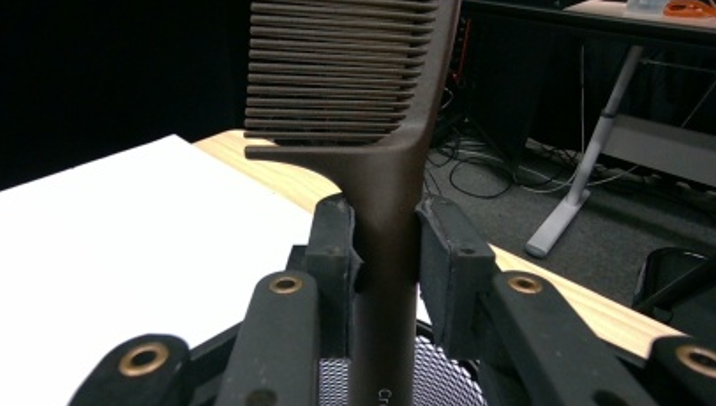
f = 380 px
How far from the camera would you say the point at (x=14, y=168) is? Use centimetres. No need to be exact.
69 cm.

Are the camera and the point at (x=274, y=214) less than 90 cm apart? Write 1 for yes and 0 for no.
1

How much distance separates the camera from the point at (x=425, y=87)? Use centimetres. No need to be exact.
8 cm.

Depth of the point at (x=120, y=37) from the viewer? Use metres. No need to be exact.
0.78 m.

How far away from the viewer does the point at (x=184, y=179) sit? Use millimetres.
406 mm.

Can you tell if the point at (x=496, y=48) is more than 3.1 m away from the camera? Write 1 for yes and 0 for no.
0

